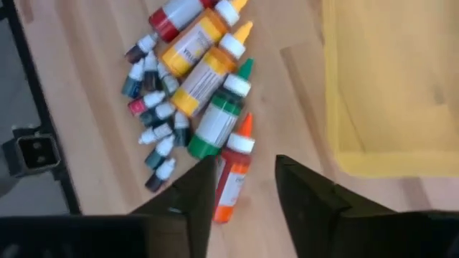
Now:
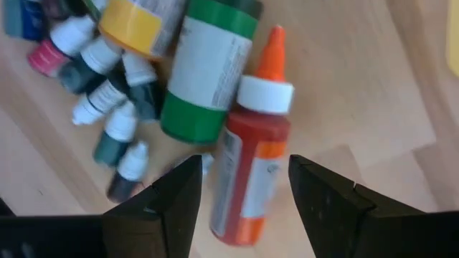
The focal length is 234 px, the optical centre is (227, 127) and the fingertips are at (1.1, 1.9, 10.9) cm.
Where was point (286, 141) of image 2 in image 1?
[248, 166]
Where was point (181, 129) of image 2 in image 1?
[197, 153]
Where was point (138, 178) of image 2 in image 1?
[165, 178]
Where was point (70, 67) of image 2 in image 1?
[148, 113]
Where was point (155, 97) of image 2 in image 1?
[187, 135]
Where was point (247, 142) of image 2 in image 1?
[228, 164]
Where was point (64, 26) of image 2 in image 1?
[151, 94]
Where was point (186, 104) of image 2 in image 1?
[202, 141]
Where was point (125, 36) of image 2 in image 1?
[182, 106]
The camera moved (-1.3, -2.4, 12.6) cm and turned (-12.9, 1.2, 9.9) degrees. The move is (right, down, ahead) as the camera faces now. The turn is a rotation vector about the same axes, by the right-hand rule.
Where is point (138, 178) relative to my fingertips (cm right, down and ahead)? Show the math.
In image 1: (165, 178)
Lens distortion: small
Without the rotation = (165, 178) rotated by (12.9, -1.2, -9.9) degrees = (167, 135)
Disparity in y = 135 - 178 = -43 px
Pixels from centre = 135 - 127 = 8 px
Depth = (focal length × move down - pixels from centre × move ahead) / disparity = (234 × (-2.4) - 8 × 12.6) / (-43) = (-561.6 - 100.8) / (-43) = -662.4 / (-43) = 15.4 cm
Right of the camera = (x - centre x) × depth / focal length = (138 - 227) × 15.4 / 234 = -5.9 cm
Down from the camera = (y - centre y) × depth / focal length = (178 - 127) × 15.4 / 234 = 3.4 cm
From the fingertips = (right, down, depth) - fingertips = (-5.9, 3.4, 15.4) - (1.1, 1.9, 10.9) = (-7.0, 1.5, 4.5) cm
Would the fingertips close on that exact spot? no
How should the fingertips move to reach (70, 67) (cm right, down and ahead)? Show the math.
In image 1: (148, 113)
Lens distortion: small
Without the rotation = (148, 113) rotated by (12.9, -1.2, -9.9) degrees = (134, 74)
Disparity in x = 134 - 70 = 64 px
Pixels from centre = 134 - 227 = -93 px
Depth = (focal length × move right - pixels from centre × move ahead) / disparity = (234 × (-1.3) - (-93) × 12.6) / 64 = (-304.2 - (-1171.8)) / 64 = 867.6 / 64 = 13.6 cm
Right of the camera = (x - centre x) × depth / focal length = (70 - 227) × 13.6 / 234 = -9.1 cm
Down from the camera = (y - centre y) × depth / focal length = (67 - 127) × 13.6 / 234 = -3.5 cm
From the fingertips = (right, down, depth) - fingertips = (-9.1, -3.5, 13.6) - (1.1, 1.9, 10.9) = (-10.2, -5.4, 2.7) cm
Would the fingertips close on that exact spot? no
